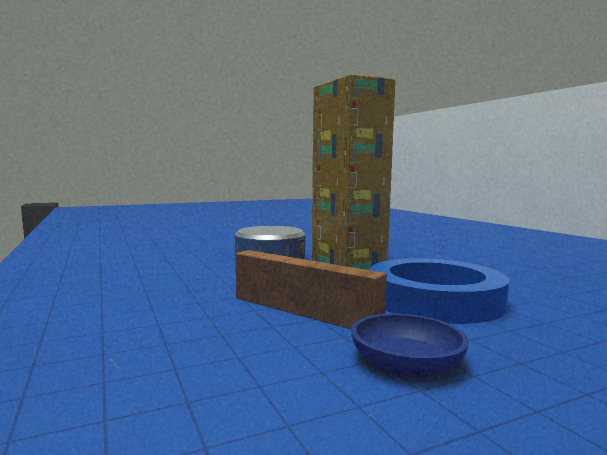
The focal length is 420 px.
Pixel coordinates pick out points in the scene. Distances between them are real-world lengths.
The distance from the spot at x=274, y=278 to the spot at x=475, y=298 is 14.8 centimeters.
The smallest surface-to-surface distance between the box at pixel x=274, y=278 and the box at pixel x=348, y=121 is 10.2 centimeters.
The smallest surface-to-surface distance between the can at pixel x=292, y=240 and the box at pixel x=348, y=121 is 1.2 centimeters.
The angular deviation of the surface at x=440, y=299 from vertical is 0°.
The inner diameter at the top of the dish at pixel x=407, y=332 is 5.9 centimeters.
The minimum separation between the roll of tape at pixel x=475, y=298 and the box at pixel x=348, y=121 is 3.9 centimeters.
